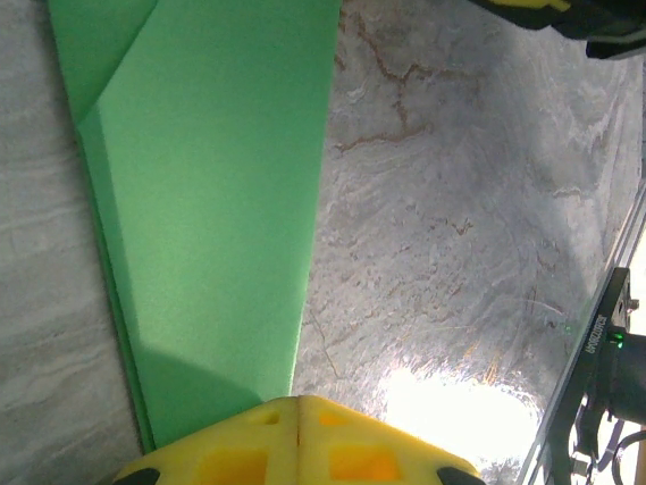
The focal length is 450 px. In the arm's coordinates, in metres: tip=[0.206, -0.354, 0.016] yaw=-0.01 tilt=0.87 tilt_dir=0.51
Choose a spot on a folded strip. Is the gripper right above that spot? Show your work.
Folded strip: at (215, 186)
Going straight down, the gripper lands at: (277, 415)
Error right in the picture ≈ -0.018 m
Error up in the picture ≈ 0.048 m
Picture right, in the arm's axes = (cos(yaw), sin(yaw)) = (cos(-0.01), sin(-0.01)) = (1.000, -0.010)
Picture up, in the arm's axes = (-sin(yaw), cos(yaw)) = (0.010, 1.000)
Move = error right × picture right + error up × picture up = -0.018 × (1.000, -0.010) + 0.048 × (0.010, 1.000) = (-0.018, 0.048) m
New position = tip + move = (0.206, -0.354) + (-0.018, 0.048) = (0.188, -0.306) m
Distance to move = √((-0.018)² + 0.048²) = 0.051 m
Lined up (within 0.02 m)? 0.051 ≥ 0.02, so no
